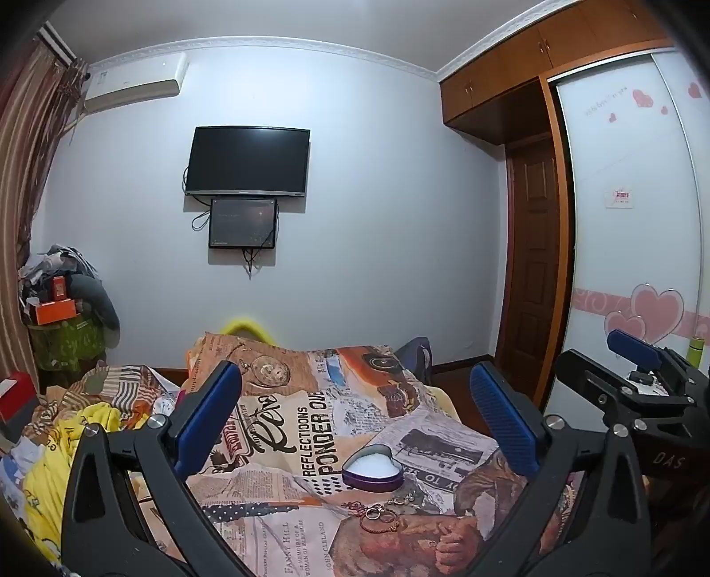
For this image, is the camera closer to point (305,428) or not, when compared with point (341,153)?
Yes
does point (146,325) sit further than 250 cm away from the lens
No
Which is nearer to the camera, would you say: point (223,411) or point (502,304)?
Point (223,411)
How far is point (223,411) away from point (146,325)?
180 cm
